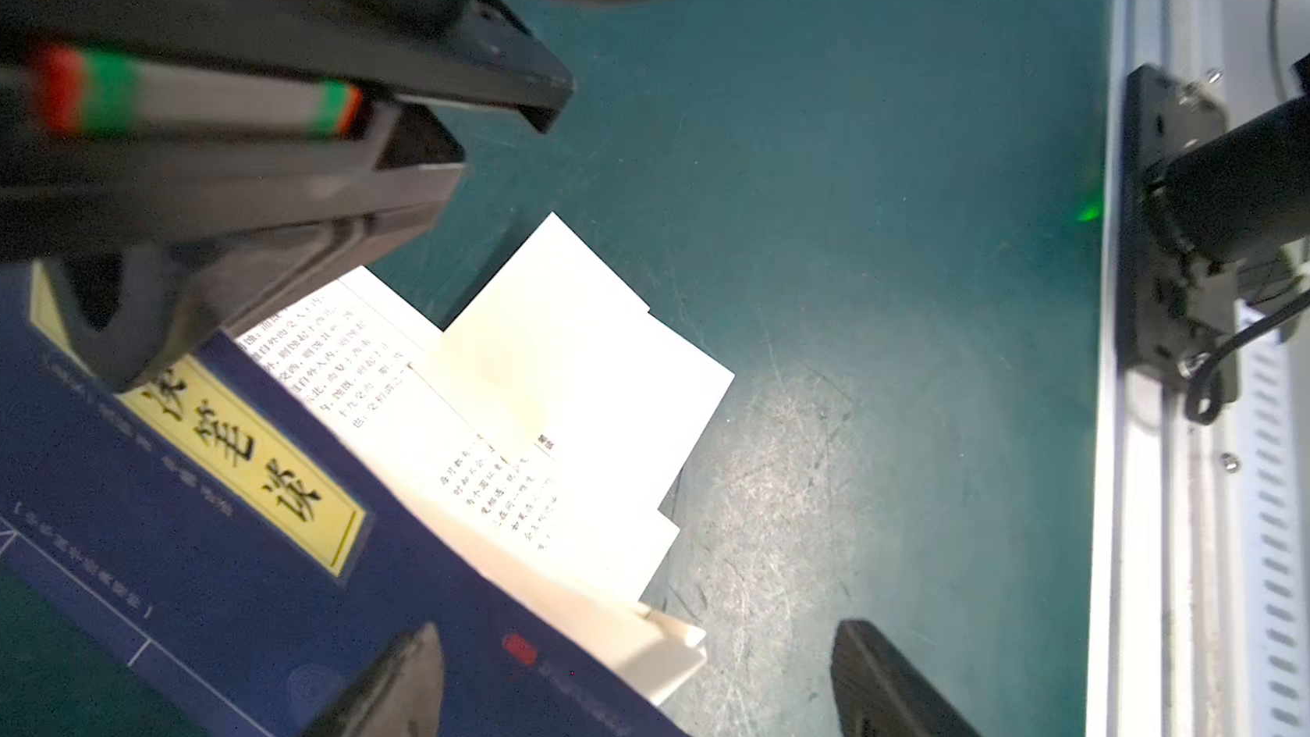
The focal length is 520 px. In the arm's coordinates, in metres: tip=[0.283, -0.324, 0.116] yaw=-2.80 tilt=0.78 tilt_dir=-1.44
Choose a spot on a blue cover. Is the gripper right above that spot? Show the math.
Blue cover: pixel (186, 539)
Where the gripper would land: (584, 543)
Gap right in the image ≈ -0.107 m
Gap up in the image ≈ 0.007 m
Image right, in the arm's axes = (cos(yaw), sin(yaw)) = (cos(-2.80), sin(-2.80)) = (-0.942, -0.335)
Image up, in the arm's axes = (-sin(yaw), cos(yaw)) = (0.335, -0.942)
Move = gap right · image right + gap up · image up = -0.107 · (-0.942, -0.335) + 0.007 · (0.335, -0.942) = (0.103, 0.029) m
Target = tip + move = (0.283, -0.324) + (0.103, 0.029) = (0.386, -0.295) m
Length of the move = √(0.103² + 0.029²) = 0.107 m
Lined up (within 0.02 m)? 0.107 ≥ 0.02, so no
